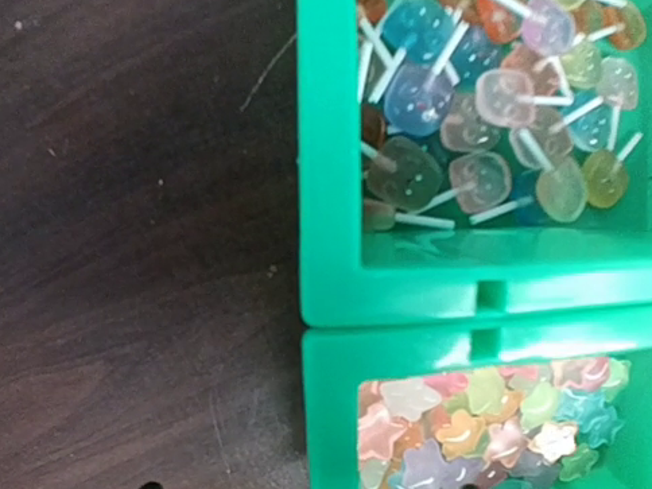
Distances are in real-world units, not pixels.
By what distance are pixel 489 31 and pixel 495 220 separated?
6.6 cm

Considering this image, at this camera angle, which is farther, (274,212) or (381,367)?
(274,212)

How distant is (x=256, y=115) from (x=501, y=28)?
0.09m

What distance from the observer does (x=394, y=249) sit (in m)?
0.10

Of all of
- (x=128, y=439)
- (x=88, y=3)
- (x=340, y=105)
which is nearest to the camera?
(x=340, y=105)

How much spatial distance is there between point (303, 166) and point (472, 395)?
118 mm

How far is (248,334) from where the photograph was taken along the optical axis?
0.523ft

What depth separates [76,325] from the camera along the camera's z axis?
0.497 ft

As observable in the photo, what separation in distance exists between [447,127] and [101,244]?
12.8 centimetres

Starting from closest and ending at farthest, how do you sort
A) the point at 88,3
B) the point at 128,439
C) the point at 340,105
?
the point at 340,105 < the point at 88,3 < the point at 128,439

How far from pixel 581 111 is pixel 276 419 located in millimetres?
167

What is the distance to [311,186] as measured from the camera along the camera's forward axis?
0.249ft

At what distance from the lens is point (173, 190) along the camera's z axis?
15.1cm

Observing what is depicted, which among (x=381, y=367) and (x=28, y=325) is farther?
(x=28, y=325)

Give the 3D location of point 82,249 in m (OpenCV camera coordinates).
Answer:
(-0.088, 0.001, 0.149)

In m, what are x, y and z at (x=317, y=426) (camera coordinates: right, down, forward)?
(-0.001, 0.035, 0.082)

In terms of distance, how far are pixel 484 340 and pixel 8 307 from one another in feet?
0.55

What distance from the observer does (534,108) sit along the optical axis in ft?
0.47

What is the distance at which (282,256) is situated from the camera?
0.16 meters

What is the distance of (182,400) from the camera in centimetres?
16.0

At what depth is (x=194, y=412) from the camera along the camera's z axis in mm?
161

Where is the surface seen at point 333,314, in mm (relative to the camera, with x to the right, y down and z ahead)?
(1, 12, 78)
